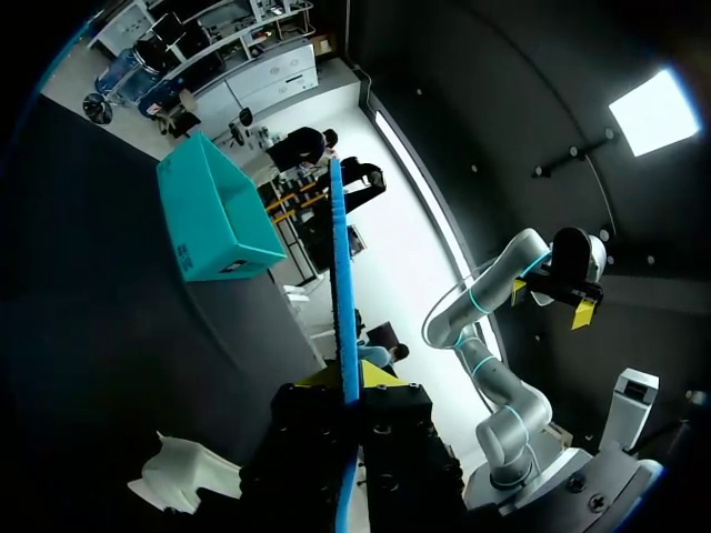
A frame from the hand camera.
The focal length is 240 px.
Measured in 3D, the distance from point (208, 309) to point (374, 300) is 2.9m.
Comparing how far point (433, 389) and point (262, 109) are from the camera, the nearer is point (262, 109).
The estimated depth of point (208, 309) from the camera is 0.4m.
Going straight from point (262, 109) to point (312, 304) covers 2.9m.
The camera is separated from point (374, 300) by 3.2m.
